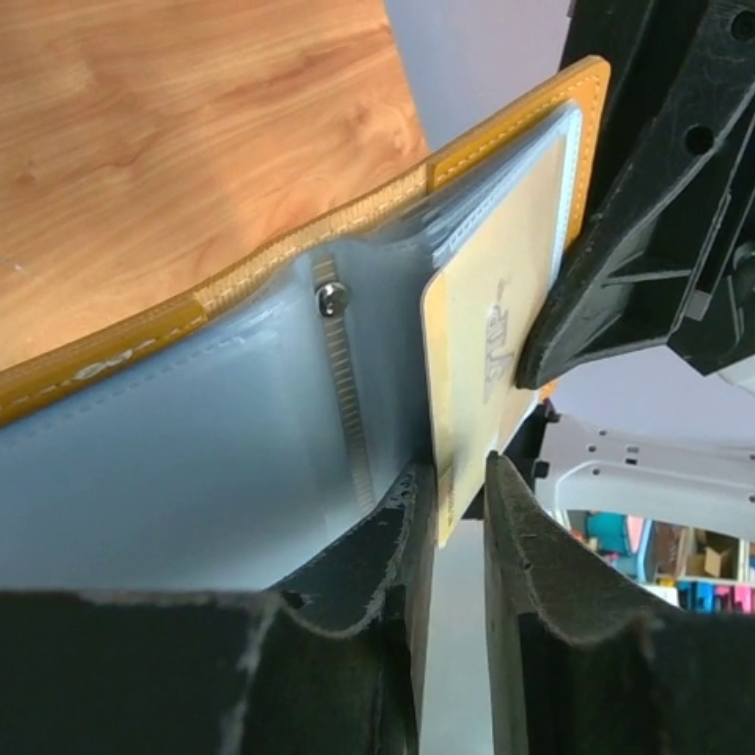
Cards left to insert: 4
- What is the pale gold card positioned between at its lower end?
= Its lower end is between the two dark gripper jaws at the bottom of the photo.
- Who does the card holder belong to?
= Can't tell from the photo.
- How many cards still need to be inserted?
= There are 4 cards left to insert.
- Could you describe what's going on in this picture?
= A dark gripper is close to a pale gold card at an open holder with clear plastic sleeves and a mustard-coloured stitched edge. A wood-grain surface fills the upper left, and another black mechanical part touches or overlaps the holder on the right. Pale robot-like parts and some colourful items on shelves appear in the background.
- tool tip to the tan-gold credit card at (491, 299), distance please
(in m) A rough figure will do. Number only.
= 0.04
